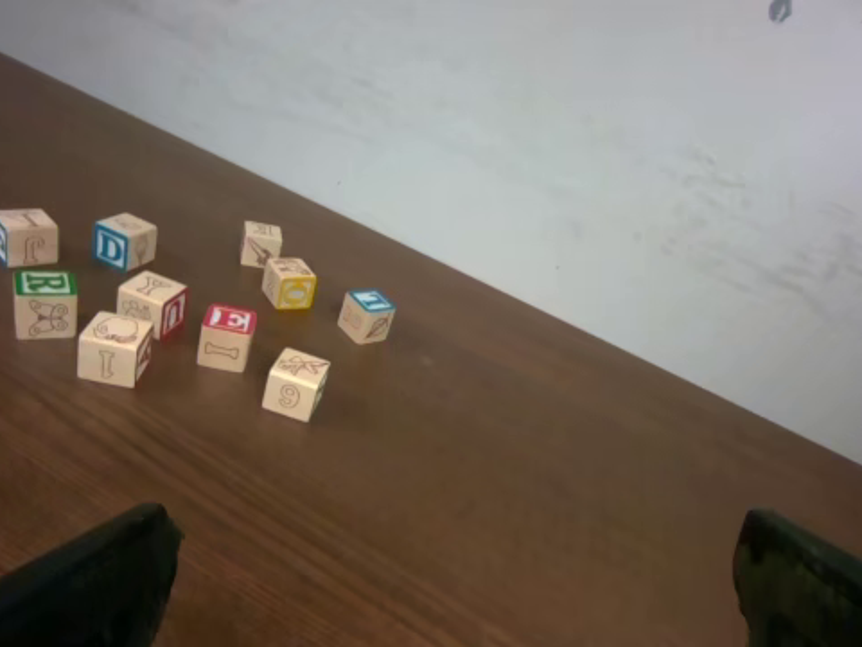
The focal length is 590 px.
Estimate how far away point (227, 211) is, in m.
0.585
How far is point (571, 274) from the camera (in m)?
0.615
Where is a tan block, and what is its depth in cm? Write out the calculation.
Pixel: (297, 380)
Opposite edges: (285, 413), (305, 354)
Size in the image = √((305 − 285)² + (413 − 354)²) = 62 px
Actual size ≈ 3.9 cm
Distance from the camera = focal length × actual size ÷ size in the image = 590 × 3.9 ÷ 62 = 37.1 cm
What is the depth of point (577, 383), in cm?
52.5
